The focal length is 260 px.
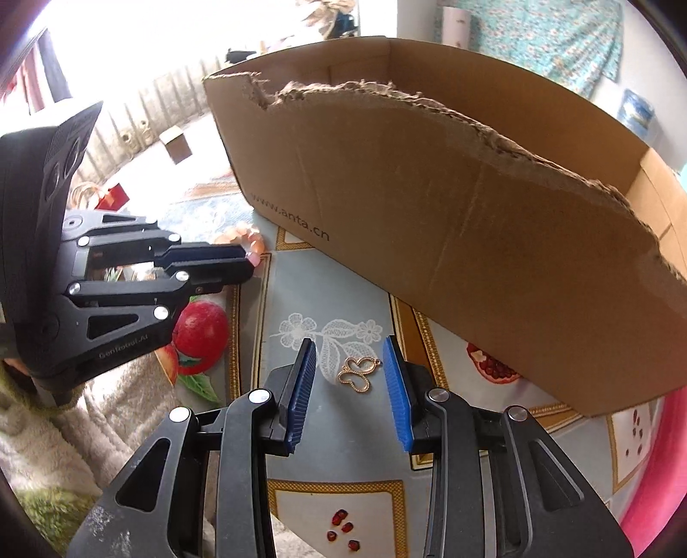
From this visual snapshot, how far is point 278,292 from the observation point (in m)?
0.152

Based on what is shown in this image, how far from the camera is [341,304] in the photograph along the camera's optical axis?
14.7 centimetres

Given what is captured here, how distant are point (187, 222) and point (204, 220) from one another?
1.8 cm

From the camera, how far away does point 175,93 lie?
1372 millimetres

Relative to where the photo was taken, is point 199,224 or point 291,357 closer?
point 291,357

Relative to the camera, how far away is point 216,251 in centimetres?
13.1

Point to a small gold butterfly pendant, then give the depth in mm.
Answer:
[359, 374], 125 mm

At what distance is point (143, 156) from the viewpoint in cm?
136.5

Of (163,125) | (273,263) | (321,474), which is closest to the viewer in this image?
(321,474)

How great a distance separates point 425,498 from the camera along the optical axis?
0.088 meters

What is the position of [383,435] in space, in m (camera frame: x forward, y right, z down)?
(0.108, 0.015, 0.072)

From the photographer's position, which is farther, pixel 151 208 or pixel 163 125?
pixel 163 125

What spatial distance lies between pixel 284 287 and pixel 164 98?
2.384m

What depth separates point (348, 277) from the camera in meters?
0.157

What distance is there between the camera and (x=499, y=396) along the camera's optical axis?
0.371 feet

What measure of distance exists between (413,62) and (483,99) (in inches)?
3.40

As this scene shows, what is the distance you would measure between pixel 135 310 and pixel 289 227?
115 mm

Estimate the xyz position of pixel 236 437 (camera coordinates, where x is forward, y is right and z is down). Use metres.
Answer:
(0.056, -0.030, 0.041)

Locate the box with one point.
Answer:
(451, 205)
